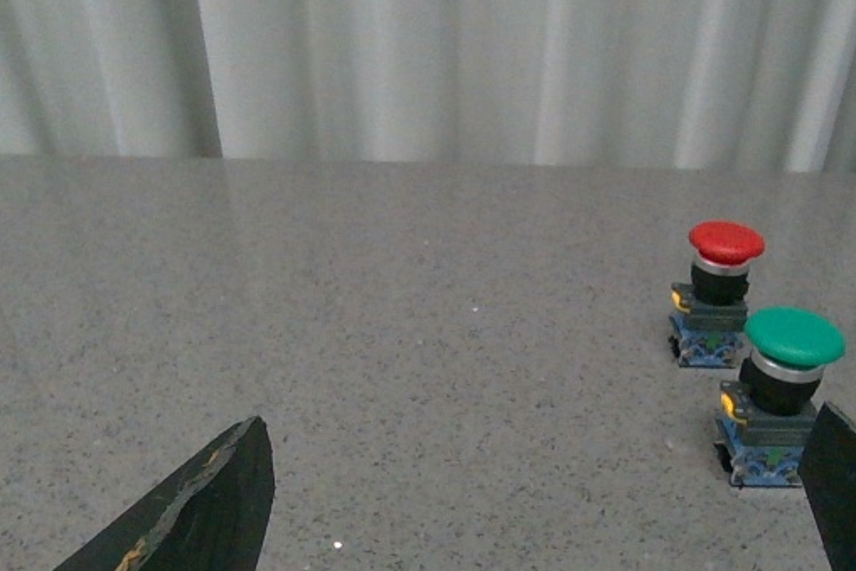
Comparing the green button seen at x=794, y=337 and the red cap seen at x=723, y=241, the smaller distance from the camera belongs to the green button.
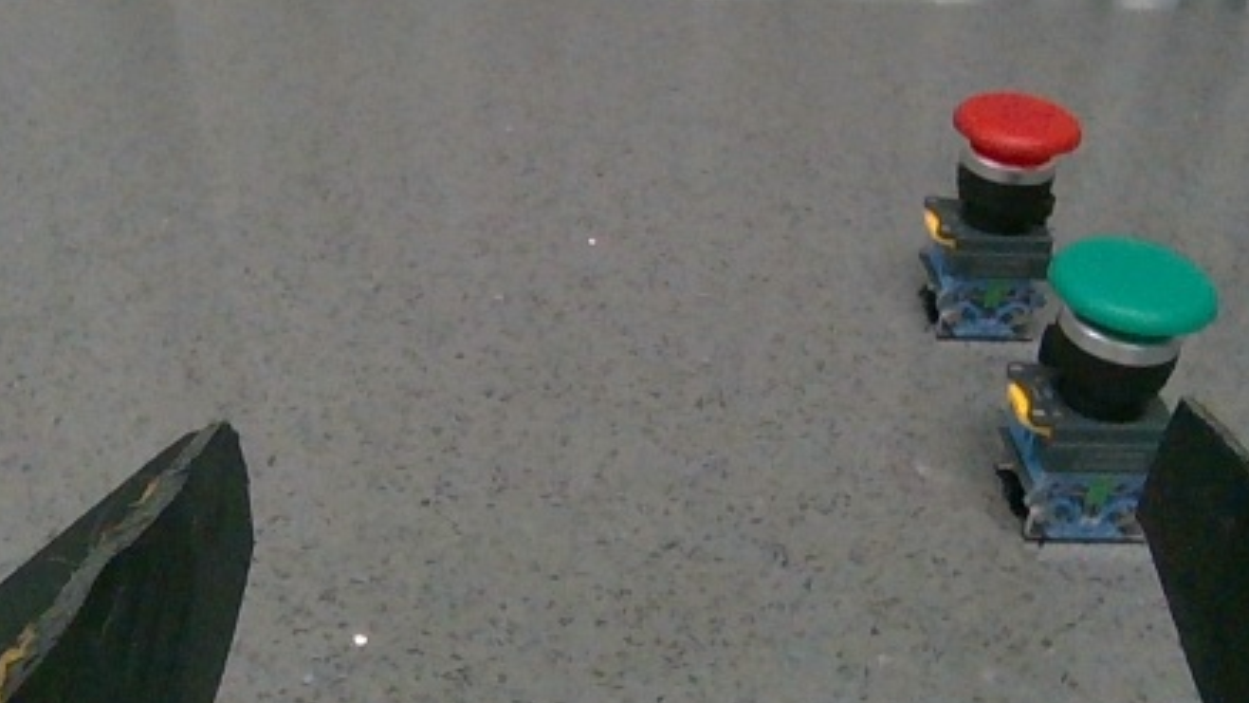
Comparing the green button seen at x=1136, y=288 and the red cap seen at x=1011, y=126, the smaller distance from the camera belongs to the green button.
